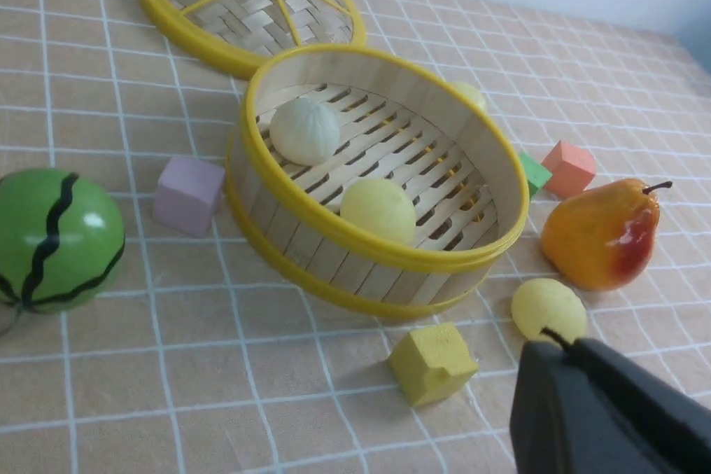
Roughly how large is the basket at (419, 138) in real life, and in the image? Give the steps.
Actual size ~ 19.7 cm
Opposite edges: (239, 127), (513, 242)
Size in pixels = sqrt((513 - 239)**2 + (242 - 127)**2) = 297 px
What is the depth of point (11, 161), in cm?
40.0
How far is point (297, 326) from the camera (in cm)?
39.3
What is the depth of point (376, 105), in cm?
54.4
